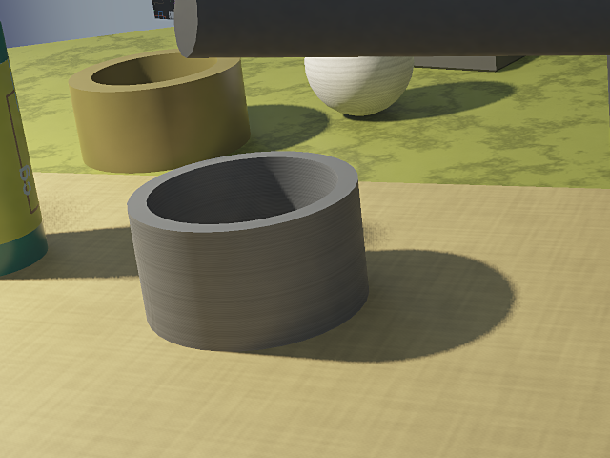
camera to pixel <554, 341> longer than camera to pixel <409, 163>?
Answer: nope
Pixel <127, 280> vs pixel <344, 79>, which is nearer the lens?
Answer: Pixel <127, 280> is nearer.
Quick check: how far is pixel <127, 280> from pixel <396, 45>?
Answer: Approximately 20.6 cm.
